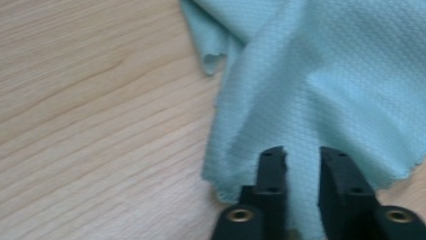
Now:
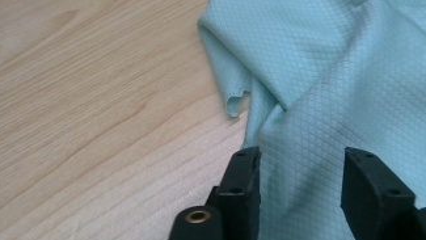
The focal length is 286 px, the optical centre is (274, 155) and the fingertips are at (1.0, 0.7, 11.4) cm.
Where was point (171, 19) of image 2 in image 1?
out of view
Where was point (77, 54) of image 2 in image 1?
[56, 13]
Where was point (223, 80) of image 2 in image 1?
[201, 43]
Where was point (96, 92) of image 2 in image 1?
[72, 47]
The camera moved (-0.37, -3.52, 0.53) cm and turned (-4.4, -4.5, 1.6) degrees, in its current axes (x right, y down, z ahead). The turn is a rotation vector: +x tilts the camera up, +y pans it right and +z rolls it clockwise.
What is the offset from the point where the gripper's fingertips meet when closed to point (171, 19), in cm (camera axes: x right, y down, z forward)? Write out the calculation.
In image 1: out of view, so can't triangulate
Depth ≈ 18.2 cm
Right of the camera ≈ -6.6 cm
Down from the camera ≈ -8.8 cm
From the fingertips = (right, down, depth) - fingertips = (-6.6, -8.8, 18.2) - (1.0, 0.7, 11.4) = (-7.6, -9.5, 6.8) cm
Between the fingers? no
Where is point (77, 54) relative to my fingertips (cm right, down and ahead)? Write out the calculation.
In image 1: (56, 13)
Lens distortion: small
With the camera's turn undone = (56, 13) rotated by (4.4, 4.5, -1.6) degrees = (78, -1)
Parallax in y = -1 - 54 = -55 px
Pixels from centre = -1 - 155 = -156 px
Depth = (focal length · move down - pixels from centre · move ahead) / parallax = (286 · (-3.52) - (-156) · 0.53) / (-55) = (-1006.72 - (-82.68)) / (-55) = -924.04 / (-55) = 16.8 cm
Right of the camera ≈ -11.7 cm
Down from the camera ≈ -6.0 cm
From the fingertips = (right, down, depth) - fingertips = (-11.7, -6.0, 16.8) - (1.0, 0.7, 11.4) = (-12.7, -6.7, 5.4) cm
Between the fingers? no
